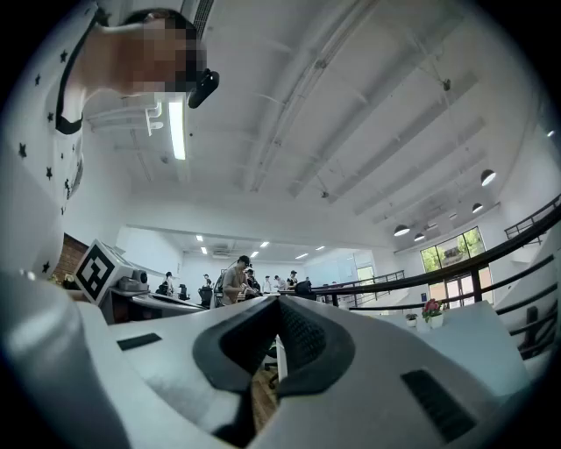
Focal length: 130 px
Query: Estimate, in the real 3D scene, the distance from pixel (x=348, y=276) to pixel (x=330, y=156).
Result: 4.85 m
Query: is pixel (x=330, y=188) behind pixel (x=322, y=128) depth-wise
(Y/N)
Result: Y
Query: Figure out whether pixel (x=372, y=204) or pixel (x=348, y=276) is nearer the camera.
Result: Pixel (x=372, y=204)
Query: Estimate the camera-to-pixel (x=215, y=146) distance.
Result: 2.09 m
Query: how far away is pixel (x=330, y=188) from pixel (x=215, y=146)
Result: 3.14 m
